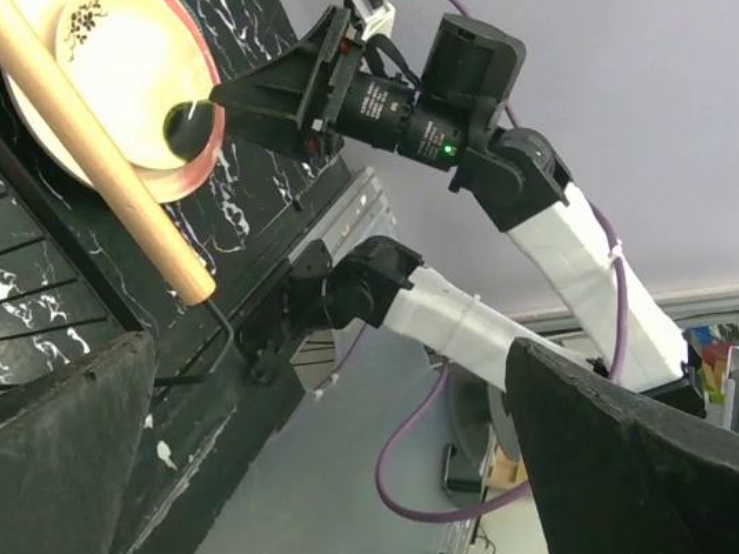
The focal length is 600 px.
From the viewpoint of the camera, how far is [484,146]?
46.0 cm

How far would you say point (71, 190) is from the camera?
0.451 metres

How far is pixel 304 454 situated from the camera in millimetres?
645

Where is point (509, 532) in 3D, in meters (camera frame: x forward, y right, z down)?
(2.715, 0.626, 1.150)

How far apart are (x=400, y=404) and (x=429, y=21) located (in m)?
0.506

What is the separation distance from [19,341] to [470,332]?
0.373 m

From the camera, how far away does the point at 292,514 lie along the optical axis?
2.014 ft

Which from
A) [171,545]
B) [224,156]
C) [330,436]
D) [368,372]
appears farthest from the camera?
[368,372]

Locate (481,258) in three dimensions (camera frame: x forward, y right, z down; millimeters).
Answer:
(895, 165, -28)

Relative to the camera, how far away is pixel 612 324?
0.498 metres

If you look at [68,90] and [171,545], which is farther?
[171,545]

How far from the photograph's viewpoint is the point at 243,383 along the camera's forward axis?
22.86 inches

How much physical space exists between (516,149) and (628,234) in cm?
40.5

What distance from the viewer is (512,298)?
0.917 m

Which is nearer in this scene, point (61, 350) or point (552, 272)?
point (61, 350)

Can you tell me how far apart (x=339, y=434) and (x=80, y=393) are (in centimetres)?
62.9

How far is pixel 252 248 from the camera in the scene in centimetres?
63.2

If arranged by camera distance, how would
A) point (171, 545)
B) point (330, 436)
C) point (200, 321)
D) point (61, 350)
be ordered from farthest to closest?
point (330, 436) > point (200, 321) > point (171, 545) > point (61, 350)

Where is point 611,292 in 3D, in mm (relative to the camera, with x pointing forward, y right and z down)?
(489, 194, 13)

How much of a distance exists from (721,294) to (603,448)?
0.789 m

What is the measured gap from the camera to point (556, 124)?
2.439 ft

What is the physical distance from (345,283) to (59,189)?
0.860ft

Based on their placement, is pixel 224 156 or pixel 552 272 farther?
pixel 224 156
